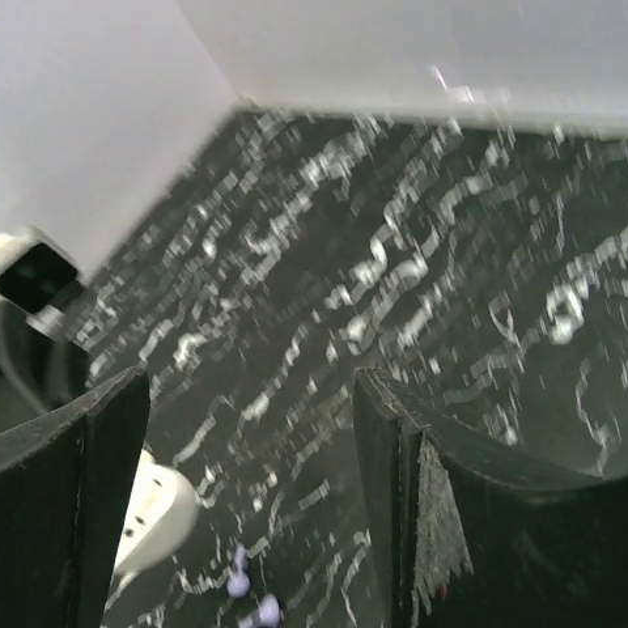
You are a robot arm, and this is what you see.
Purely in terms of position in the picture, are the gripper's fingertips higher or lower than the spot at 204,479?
higher
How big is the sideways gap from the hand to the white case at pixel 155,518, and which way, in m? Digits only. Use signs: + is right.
-0.04
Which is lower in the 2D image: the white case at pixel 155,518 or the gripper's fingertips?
the white case at pixel 155,518
